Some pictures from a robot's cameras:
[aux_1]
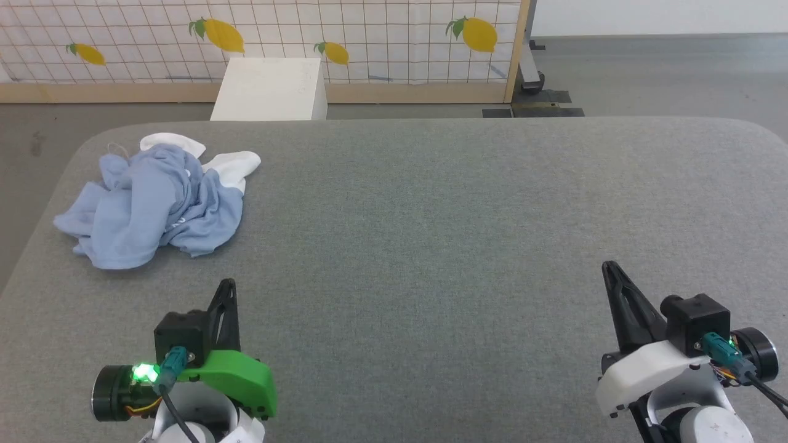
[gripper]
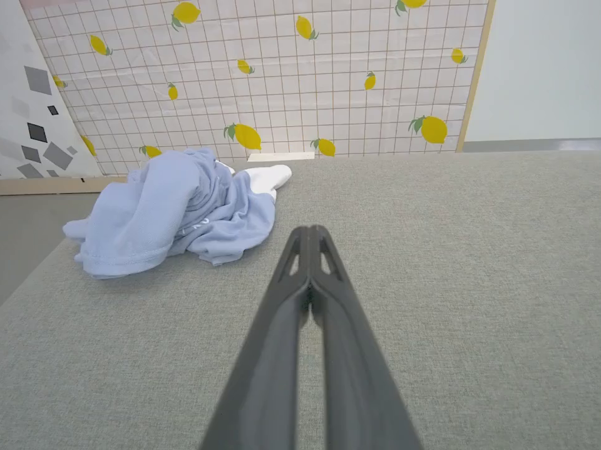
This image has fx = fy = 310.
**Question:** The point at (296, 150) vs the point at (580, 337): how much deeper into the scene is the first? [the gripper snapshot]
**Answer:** Roughly 77.7 cm

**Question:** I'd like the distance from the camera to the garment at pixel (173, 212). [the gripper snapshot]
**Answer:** Roughly 26.6 cm

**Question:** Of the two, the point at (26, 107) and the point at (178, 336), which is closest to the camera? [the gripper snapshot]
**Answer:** The point at (178, 336)

